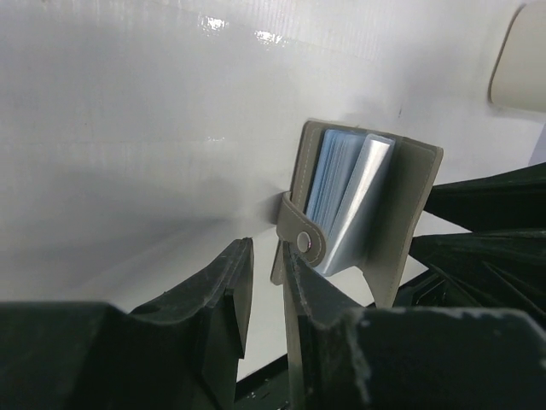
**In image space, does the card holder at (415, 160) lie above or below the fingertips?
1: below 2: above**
2

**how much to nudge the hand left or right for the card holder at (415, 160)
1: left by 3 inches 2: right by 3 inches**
2

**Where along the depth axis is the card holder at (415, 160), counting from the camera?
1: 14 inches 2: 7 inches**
2

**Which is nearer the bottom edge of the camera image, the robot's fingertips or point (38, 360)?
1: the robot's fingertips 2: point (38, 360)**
2

